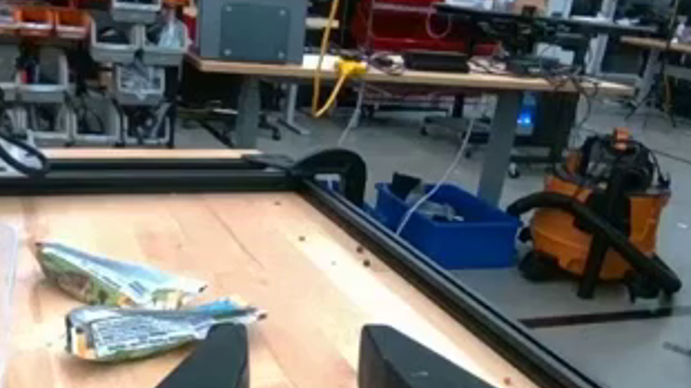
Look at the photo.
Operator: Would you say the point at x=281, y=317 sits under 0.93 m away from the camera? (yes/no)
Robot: yes
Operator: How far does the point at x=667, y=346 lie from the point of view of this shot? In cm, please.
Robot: about 257.7 cm
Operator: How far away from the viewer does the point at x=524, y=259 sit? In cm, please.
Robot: about 304.1 cm
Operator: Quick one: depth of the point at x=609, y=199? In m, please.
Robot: about 2.790 m
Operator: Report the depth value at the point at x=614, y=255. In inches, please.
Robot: about 112.9 in
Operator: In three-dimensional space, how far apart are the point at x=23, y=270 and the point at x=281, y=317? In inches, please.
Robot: about 8.0 in
